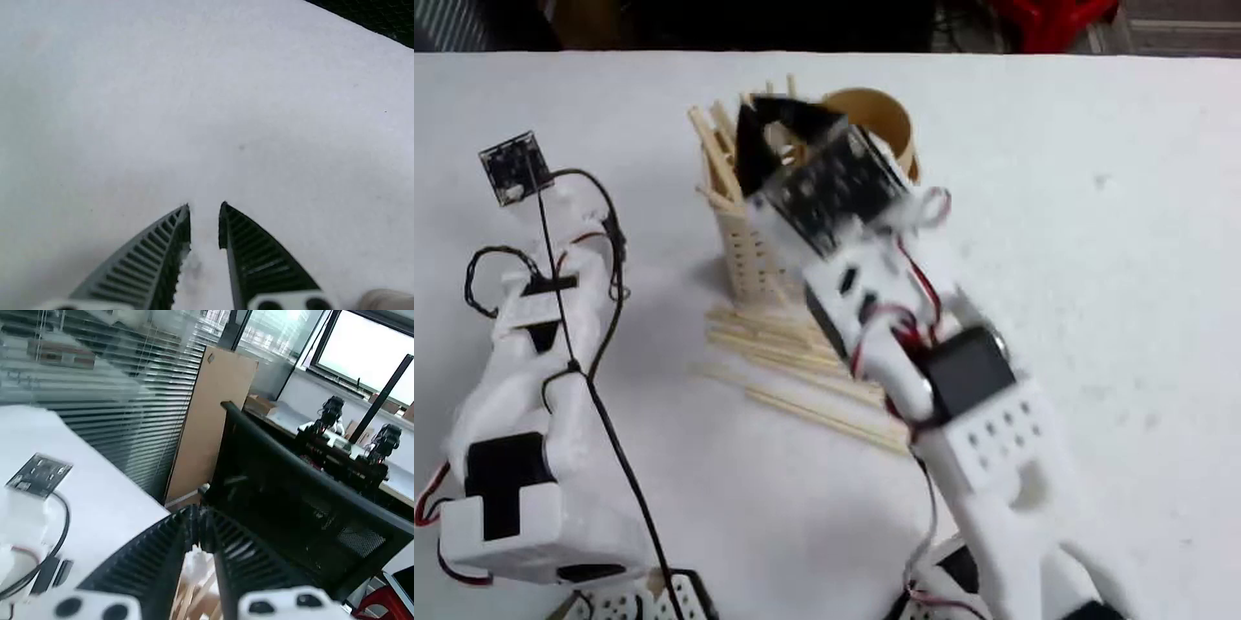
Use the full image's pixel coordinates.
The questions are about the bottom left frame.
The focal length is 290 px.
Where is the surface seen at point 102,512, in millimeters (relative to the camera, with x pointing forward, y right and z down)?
(487, -185, 79)

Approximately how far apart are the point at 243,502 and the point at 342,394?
4.858 ft

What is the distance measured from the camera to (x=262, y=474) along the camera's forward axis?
62.8 centimetres

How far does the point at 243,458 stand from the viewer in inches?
26.04

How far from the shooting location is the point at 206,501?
826 mm

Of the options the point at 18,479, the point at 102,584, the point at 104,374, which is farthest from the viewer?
the point at 104,374

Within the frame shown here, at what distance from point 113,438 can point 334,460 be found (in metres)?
0.872

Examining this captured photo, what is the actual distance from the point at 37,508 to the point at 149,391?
0.822 meters

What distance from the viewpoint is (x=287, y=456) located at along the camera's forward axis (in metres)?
0.544

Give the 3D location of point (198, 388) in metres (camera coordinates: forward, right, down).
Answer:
(1.058, -0.053, -0.279)

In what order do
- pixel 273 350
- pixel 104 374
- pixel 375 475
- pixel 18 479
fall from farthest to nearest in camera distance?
1. pixel 273 350
2. pixel 375 475
3. pixel 104 374
4. pixel 18 479

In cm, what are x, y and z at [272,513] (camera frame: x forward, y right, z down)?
(65.5, 13.2, 10.8)

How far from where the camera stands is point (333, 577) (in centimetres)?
61.0

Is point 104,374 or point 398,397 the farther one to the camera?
point 398,397

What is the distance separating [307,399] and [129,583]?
2068 mm

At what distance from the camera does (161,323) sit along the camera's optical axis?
35.99 inches

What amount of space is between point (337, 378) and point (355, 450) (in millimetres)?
993

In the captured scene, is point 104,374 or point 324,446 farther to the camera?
point 324,446

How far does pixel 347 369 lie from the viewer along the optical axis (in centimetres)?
203.7

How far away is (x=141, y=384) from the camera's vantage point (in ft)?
3.192

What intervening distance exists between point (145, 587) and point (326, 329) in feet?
7.579

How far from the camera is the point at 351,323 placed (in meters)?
1.958

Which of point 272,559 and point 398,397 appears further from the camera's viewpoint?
point 398,397
